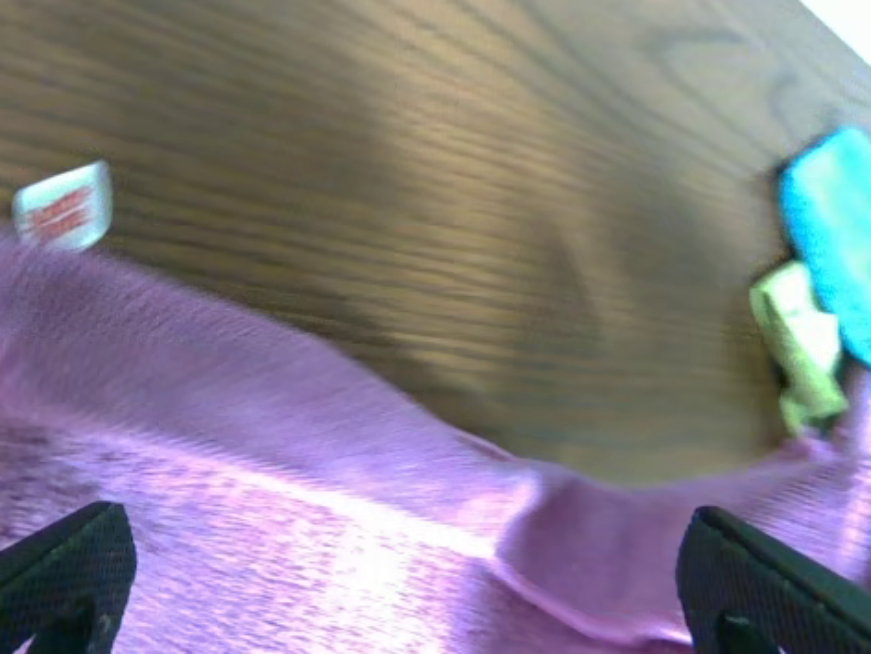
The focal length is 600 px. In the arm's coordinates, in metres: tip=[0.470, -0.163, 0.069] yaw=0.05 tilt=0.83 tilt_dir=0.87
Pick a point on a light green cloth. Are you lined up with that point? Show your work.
Light green cloth: at (798, 329)
Going straight down, the gripper lands at: (238, 484)
Gap right in the picture ≈ 0.313 m
Gap up in the picture ≈ 0.057 m
Picture right, in the arm's axes = (cos(yaw), sin(yaw)) = (cos(0.05), sin(0.05)) = (0.999, 0.050)
Picture up, in the arm's axes = (-sin(yaw), cos(yaw)) = (-0.050, 0.999)
Move = gap right × picture right + gap up × picture up = 0.313 × (0.999, 0.050) + 0.057 × (-0.050, 0.999) = (0.310, 0.073) m
New position = tip + move = (0.470, -0.163) + (0.310, 0.073) = (0.780, -0.090) m
Length of the move = √(0.310² + 0.073²) = 0.318 m
Lined up (within 0.02 m)? 0.318 ≥ 0.02, so no
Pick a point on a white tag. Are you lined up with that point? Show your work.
White tag: at (59, 204)
Going straight down, the gripper lands at: (238, 484)
Gap right in the picture ≈ -0.041 m
Gap up in the picture ≈ 0.065 m
Picture right, in the arm's axes = (cos(yaw), sin(yaw)) = (cos(0.05), sin(0.05)) = (0.999, 0.050)
Picture up, in the arm's axes = (-sin(yaw), cos(yaw)) = (-0.050, 0.999)
Move = gap right × picture right + gap up × picture up = -0.041 × (0.999, 0.050) + 0.065 × (-0.050, 0.999) = (-0.044, 0.063) m
New position = tip + move = (0.470, -0.163) + (-0.044, 0.063) = (0.426, -0.100) m
Length of the move = √((-0.044)² + 0.063²) = 0.077 m
Lined up (within 0.02 m)? 0.077 ≥ 0.02, so no
